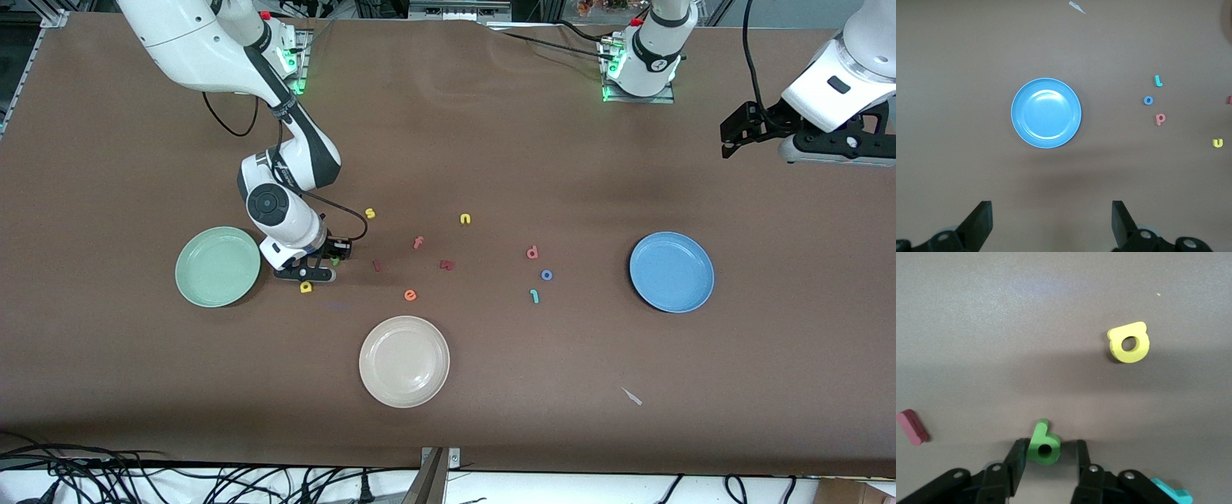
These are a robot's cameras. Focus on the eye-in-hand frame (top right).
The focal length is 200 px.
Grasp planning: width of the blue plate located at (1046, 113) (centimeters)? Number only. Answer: 19.9
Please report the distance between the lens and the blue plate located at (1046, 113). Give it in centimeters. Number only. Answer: 58.6
